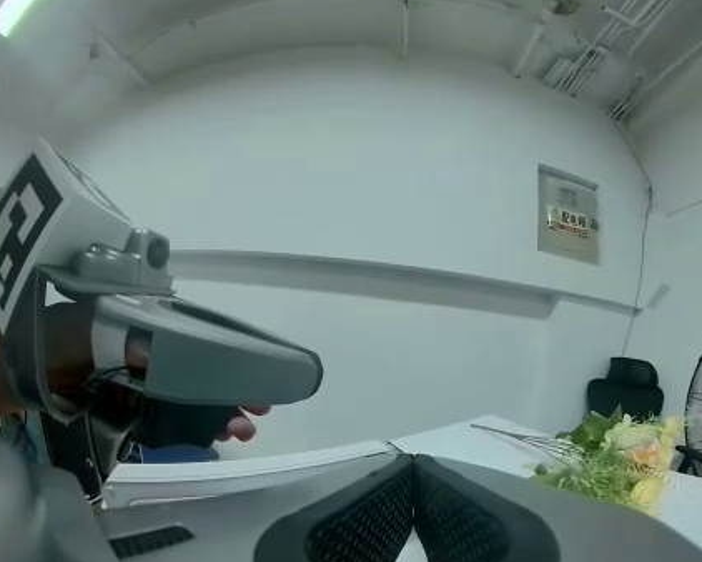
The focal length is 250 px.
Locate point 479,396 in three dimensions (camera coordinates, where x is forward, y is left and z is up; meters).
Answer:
(1.168, -0.702, -0.635)

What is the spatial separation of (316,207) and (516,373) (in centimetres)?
143.2

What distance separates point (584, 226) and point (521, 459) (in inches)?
60.76

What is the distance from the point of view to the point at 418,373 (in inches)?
48.99

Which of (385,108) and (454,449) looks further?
(385,108)

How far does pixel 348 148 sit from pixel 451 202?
2.065 feet

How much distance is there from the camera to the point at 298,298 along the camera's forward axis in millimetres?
1404

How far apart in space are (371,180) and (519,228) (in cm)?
82.1

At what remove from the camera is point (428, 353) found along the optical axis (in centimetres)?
125.3

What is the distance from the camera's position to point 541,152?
3.971 ft

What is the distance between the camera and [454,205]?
1224mm

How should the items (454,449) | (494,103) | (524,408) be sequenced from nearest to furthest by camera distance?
(454,449) < (524,408) < (494,103)

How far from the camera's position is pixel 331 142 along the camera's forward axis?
1.39m

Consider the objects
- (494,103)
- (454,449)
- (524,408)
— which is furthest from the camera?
(494,103)

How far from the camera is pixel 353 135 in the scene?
1.38 metres

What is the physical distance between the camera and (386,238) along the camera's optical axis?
1247 mm

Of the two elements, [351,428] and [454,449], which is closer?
[454,449]

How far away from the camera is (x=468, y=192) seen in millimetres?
1227

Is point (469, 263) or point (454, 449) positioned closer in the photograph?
point (454, 449)

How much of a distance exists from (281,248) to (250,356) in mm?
1275

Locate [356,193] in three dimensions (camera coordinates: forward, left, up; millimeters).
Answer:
(1313, -20, 451)

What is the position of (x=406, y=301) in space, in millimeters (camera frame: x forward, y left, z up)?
(1313, -292, -107)

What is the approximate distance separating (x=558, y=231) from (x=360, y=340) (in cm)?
128.0
